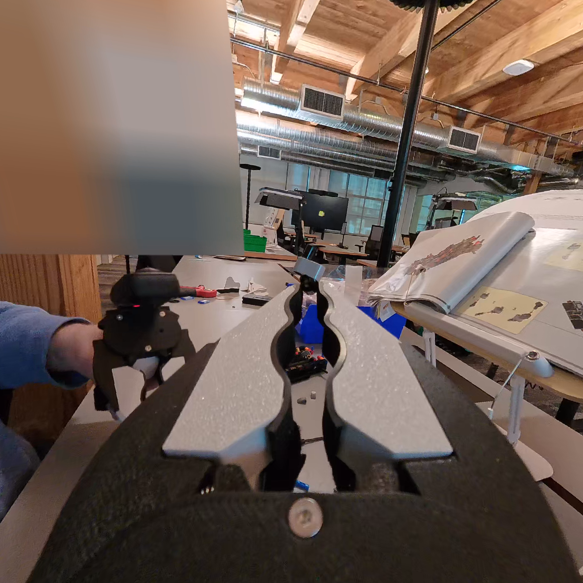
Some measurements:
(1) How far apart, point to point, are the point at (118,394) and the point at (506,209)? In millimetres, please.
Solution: It comes to 647 mm.
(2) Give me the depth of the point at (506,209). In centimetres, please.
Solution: I'd say 52.0 cm.
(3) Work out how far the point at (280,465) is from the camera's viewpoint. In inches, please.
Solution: 12.8 in from the camera.
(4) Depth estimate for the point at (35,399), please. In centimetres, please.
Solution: About 73.8 cm from the camera.
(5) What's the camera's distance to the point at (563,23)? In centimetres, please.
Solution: I'd say 299.3 cm.
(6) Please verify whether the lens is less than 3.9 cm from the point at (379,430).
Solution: no
